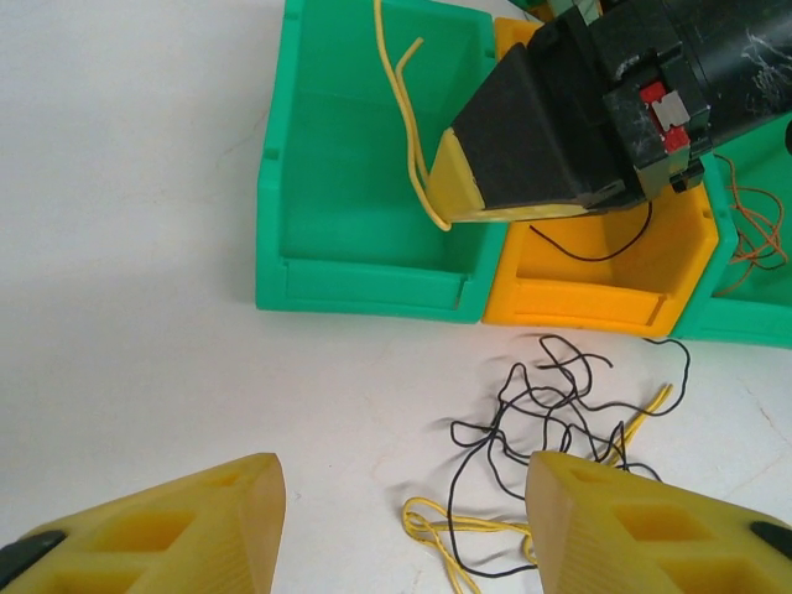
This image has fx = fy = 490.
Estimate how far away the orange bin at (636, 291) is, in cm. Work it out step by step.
Physical span ≈ 12.8 cm
Edge pixels: (488, 301), (712, 251)
Span in pixels = √((712 − 488)² + (301 − 251)²) = 230 px
Distance = focal length × physical span / span in pixels = 490 × 12.8 / 230 = 27.3 cm
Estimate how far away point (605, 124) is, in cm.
15.2
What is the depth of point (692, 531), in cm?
6.5
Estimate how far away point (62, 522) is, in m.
0.067
